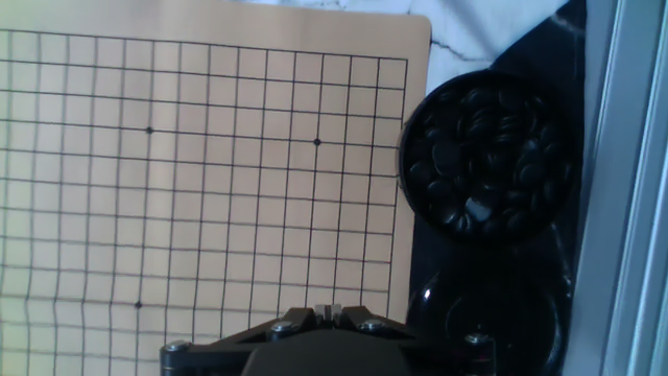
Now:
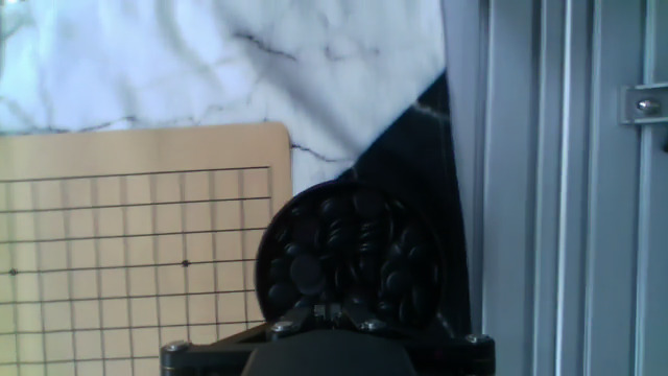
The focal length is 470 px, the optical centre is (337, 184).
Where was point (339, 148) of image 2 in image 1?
[478, 48]
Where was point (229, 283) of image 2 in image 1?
[355, 166]
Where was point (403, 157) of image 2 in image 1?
[536, 65]
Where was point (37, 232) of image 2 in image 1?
[179, 94]
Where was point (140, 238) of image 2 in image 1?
[278, 113]
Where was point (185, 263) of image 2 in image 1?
[316, 142]
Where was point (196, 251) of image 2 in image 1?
[328, 131]
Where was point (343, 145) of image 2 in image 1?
[483, 46]
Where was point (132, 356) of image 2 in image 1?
[256, 223]
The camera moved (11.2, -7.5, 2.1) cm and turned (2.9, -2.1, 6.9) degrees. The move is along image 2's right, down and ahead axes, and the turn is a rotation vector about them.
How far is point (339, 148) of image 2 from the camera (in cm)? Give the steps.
In image 1: (478, 48)
Lens distortion: small
Without the rotation = (478, 48) rotated by (-2.9, 2.1, -6.9) degrees = (479, 55)
Parallax in x = 479 − 339 = 140 px
Pixels from centre = 479 − 337 = 142 px
Depth = (focal length × move right − pixels from centre × move ahead) / parallax = (470 × 11.2 − 142 × 2.1) / 140 = (5264 − 298.2) / 140 = 4965.8 / 140 = 35.5 cm
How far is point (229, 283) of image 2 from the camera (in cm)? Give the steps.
In image 1: (355, 166)
Lens distortion: small
Without the rotation = (355, 166) rotated by (-2.9, 2.1, -6.9) degrees = (371, 187)
Parallax in x = 371 − 229 = 142 px
Pixels from centre = 371 − 337 = 34 px
Depth = (focal length × move right − pixels from centre × move ahead) / parallax = (470 × 11.2 − 34 × 2.1) / 142 = (5264 − 71.4) / 142 = 5192.6 / 142 = 36.6 cm
